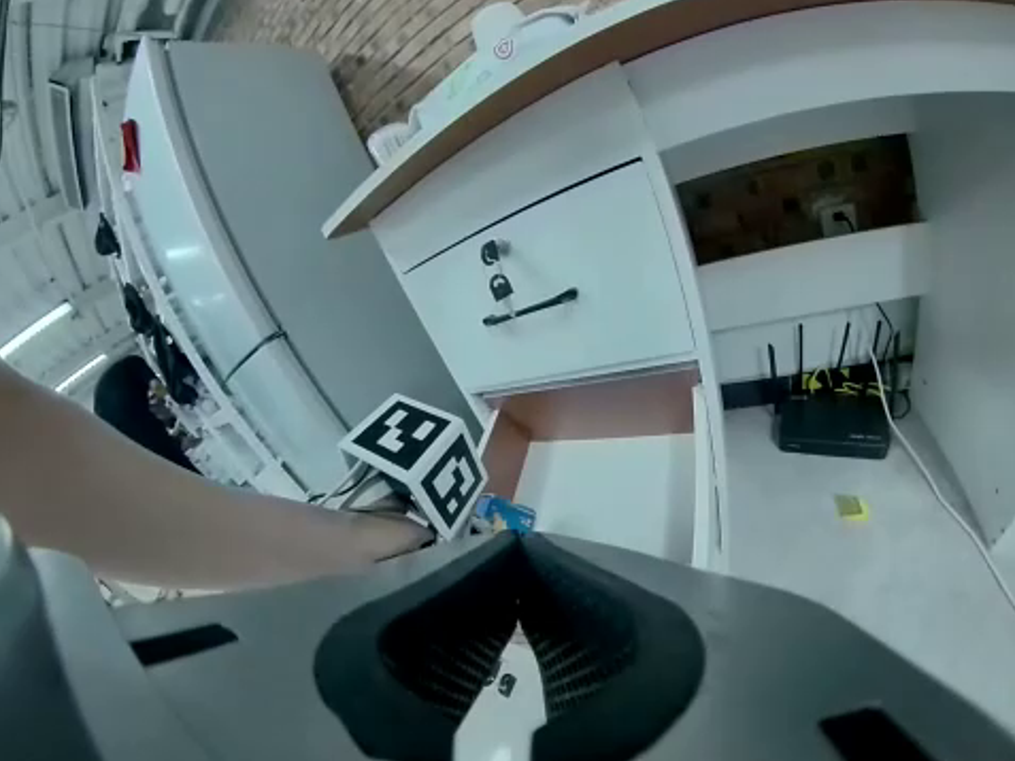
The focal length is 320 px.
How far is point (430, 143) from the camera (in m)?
0.236
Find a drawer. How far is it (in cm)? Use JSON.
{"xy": [588, 251], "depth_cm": 28.4}
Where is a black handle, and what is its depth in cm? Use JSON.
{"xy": [564, 298], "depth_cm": 30.5}
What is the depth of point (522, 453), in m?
0.535
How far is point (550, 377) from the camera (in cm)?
38.1
